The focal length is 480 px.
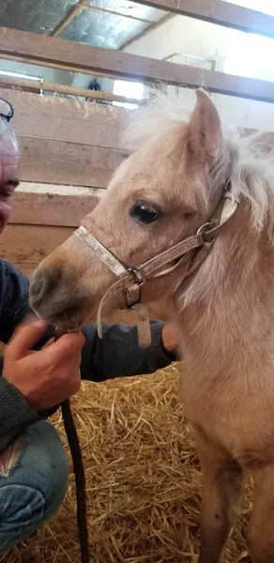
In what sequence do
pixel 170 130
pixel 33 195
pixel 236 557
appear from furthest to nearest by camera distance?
pixel 33 195
pixel 236 557
pixel 170 130

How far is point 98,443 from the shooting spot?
2.03 metres

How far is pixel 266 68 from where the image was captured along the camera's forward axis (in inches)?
219

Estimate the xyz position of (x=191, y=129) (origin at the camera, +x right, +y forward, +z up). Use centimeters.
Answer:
(11, 101, 32)

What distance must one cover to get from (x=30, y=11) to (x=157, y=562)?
313 inches

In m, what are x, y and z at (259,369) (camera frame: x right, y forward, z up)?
(0.29, 1.14, -0.21)

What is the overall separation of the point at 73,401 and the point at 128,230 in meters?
1.49

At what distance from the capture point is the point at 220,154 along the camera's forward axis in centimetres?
103

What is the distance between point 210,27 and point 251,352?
7455 mm

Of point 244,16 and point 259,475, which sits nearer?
point 259,475

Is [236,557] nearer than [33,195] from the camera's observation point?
Yes

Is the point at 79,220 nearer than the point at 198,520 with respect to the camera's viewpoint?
No

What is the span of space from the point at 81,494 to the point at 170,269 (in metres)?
0.70

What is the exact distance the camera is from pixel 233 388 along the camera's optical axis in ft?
3.79

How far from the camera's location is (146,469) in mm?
1911

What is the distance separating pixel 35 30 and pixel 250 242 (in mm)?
9042

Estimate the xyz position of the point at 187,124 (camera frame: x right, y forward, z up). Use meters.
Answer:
(0.11, 1.07, 0.35)

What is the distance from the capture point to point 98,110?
2713 millimetres

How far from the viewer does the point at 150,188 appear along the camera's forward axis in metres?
1.00

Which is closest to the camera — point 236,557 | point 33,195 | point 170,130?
point 170,130

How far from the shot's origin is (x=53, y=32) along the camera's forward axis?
861 centimetres

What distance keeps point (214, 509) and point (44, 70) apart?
1207cm

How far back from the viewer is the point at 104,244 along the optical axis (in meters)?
1.01
